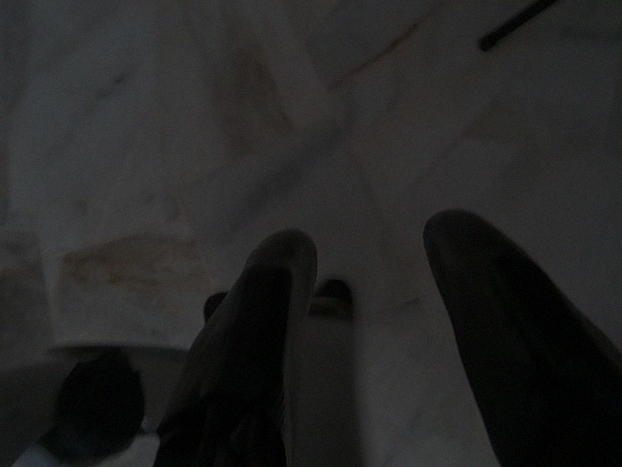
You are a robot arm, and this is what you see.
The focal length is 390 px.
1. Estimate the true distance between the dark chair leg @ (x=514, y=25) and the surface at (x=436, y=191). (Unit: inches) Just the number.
12.2
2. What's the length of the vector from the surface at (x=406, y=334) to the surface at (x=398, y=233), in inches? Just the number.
6.7
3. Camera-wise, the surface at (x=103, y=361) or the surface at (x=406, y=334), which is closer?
surface at (x=103, y=361)
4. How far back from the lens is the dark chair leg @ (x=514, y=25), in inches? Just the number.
25.8
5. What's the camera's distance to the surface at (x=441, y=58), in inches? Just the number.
26.3
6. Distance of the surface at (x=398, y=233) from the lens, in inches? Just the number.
26.1
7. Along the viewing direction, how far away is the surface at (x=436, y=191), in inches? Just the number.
26.0
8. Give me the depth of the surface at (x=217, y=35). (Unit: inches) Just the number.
28.4
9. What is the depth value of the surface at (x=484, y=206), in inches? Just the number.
25.7
